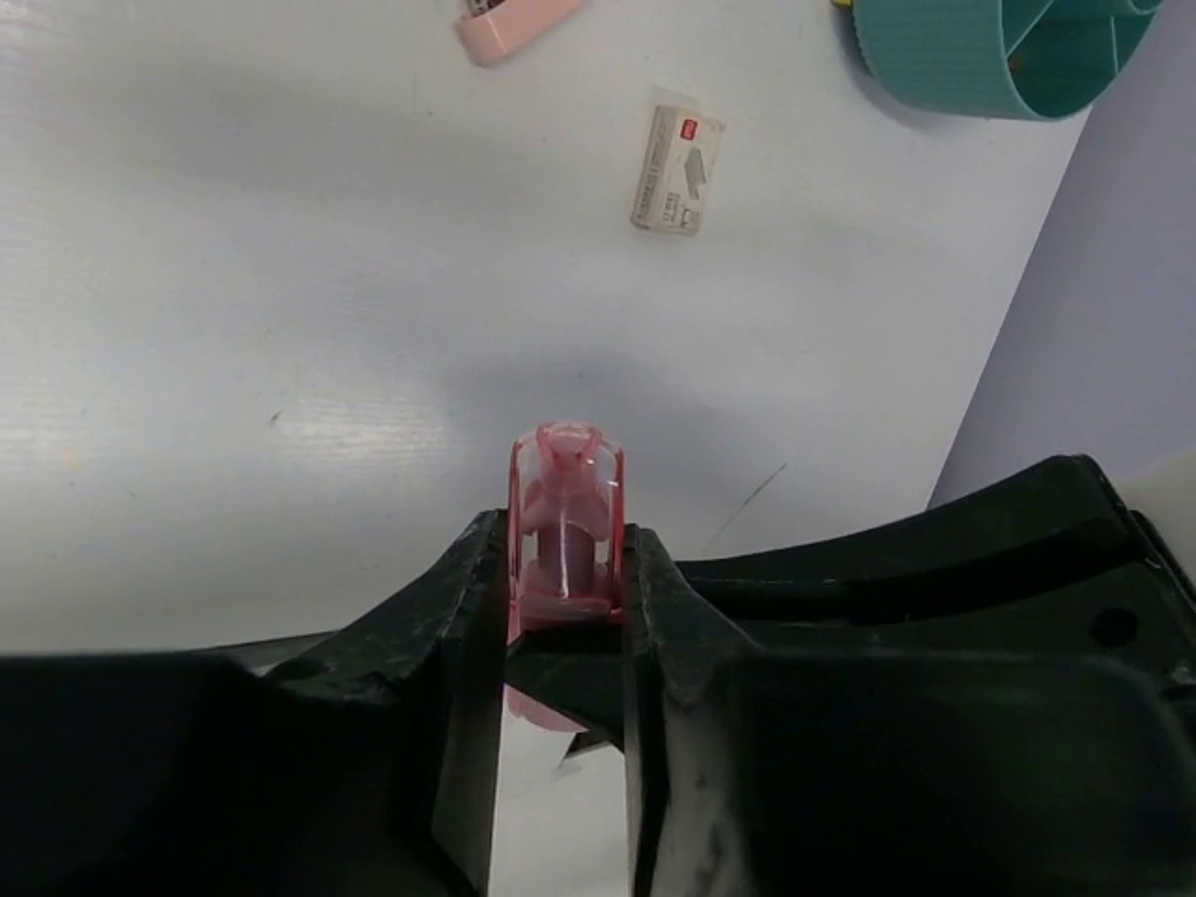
1. How far should the jaws open to grab the white packet located at x=677, y=165? Roughly is fine.
3 centimetres
2. Roughly how far is the white packet located at x=677, y=165 from the pink highlighter located at x=561, y=494 in the actual scene? Roughly is fine.
25 centimetres
3. Whats the length of the white packet located at x=677, y=165
Roughly is fine.
5 centimetres
4. Who's closer to the camera, the white packet located at x=677, y=165 or the pink highlighter located at x=561, y=494?
The pink highlighter
